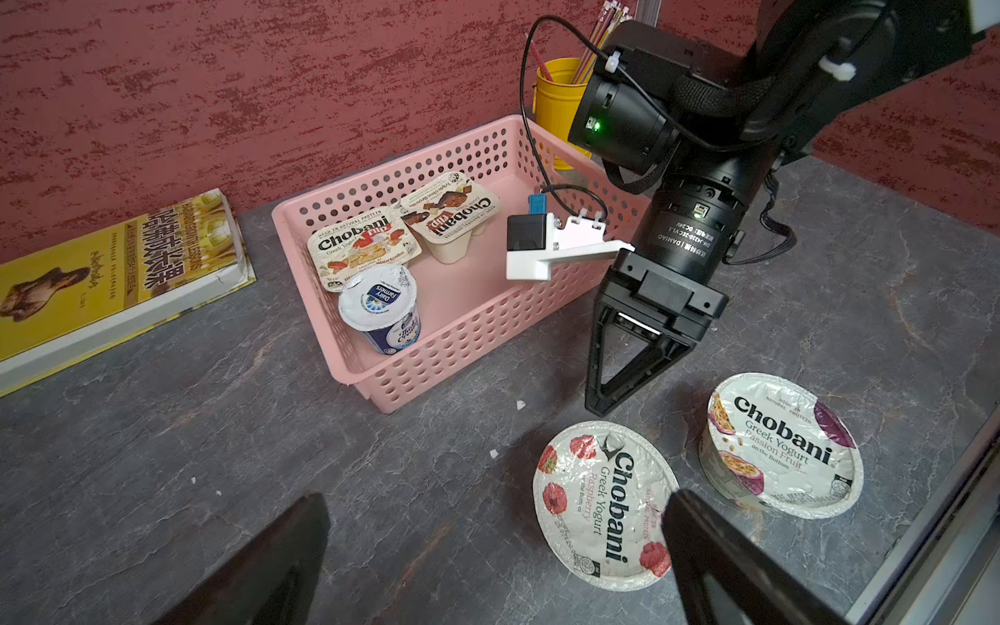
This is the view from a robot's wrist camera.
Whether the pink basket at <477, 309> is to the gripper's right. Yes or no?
No.
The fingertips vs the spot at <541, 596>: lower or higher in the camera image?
Higher.
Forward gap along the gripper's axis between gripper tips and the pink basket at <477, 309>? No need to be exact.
0.21 m.
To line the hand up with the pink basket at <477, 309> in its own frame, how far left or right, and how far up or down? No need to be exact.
0.02 m to the left and 0.05 m down.
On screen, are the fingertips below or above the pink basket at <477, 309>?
Below.
